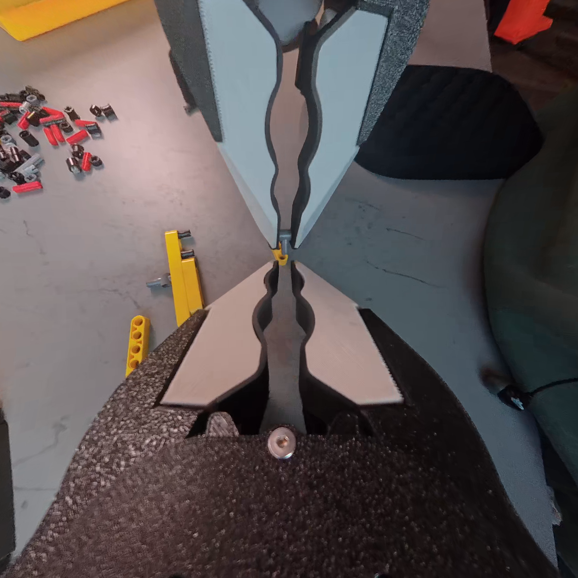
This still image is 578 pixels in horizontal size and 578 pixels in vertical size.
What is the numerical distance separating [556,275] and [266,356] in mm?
170

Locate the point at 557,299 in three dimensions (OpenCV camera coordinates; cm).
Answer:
(14.5, 0.5, 13.1)

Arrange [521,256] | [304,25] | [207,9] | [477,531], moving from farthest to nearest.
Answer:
[521,256], [304,25], [207,9], [477,531]

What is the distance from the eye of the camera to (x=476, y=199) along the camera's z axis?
0.692ft

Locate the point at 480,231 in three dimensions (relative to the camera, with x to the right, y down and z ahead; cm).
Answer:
(15.8, -4.8, 20.0)

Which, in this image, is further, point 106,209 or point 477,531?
point 106,209

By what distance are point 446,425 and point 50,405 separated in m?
0.188

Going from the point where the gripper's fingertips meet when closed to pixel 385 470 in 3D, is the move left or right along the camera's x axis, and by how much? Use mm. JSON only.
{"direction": "right", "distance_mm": 19}

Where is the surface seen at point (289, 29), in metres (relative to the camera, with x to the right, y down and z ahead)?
(0.000, -0.109, 0.102)

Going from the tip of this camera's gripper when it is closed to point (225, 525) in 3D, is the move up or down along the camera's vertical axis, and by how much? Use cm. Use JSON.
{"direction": "down", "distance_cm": 5.5}

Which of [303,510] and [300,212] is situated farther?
[300,212]

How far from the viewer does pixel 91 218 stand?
0.569 ft

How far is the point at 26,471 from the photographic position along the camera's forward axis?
4.84 inches

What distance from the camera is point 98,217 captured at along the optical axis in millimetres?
174

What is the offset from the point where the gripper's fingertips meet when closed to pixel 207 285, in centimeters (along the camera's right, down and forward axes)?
(-5.5, 1.2, 1.2)

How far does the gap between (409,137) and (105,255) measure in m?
0.250

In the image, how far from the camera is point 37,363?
5.50 inches

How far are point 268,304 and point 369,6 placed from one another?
0.367 ft

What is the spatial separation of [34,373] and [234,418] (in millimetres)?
145

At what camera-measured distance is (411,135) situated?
7.95 inches

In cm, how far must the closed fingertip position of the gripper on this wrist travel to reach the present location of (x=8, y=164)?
21.6

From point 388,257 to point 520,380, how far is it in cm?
11.0

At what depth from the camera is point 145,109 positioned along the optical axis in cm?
21.2

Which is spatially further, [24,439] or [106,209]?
[106,209]

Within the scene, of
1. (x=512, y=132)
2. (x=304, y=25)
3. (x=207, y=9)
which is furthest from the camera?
(x=512, y=132)

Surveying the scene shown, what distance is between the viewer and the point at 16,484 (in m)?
0.121

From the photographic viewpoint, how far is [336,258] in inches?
7.11
